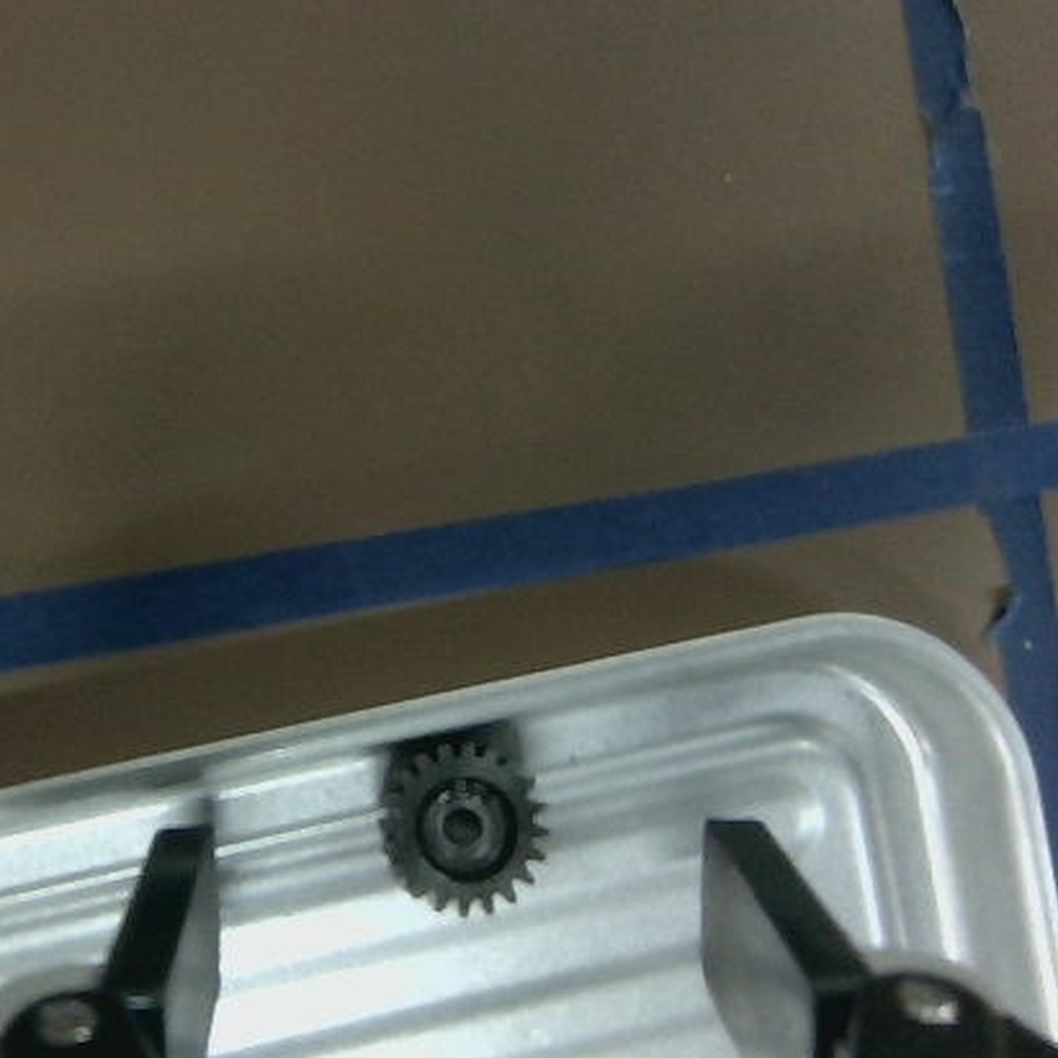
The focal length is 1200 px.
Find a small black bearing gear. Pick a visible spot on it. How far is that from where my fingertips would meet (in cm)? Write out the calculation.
Where the fingertips would meet: pixel (456, 884), depth: about 16.0 cm
Small black bearing gear: pixel (462, 827), depth: about 15.5 cm
Ahead = object depth - fingertip depth = 15.5 - 16.0 = -0.5 cm
Right of the fingertips: about 0.0 cm
Down from the fingertips: about -0.9 cm
Distance = sqrt(ahead^2 + right^2 + down^2) = sqrt((-0.5)^2 + 0.0^2 + (-0.9)^2) = 1.0 cm
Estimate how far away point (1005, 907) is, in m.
0.165
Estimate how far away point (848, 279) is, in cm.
17.3
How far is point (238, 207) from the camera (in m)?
0.164
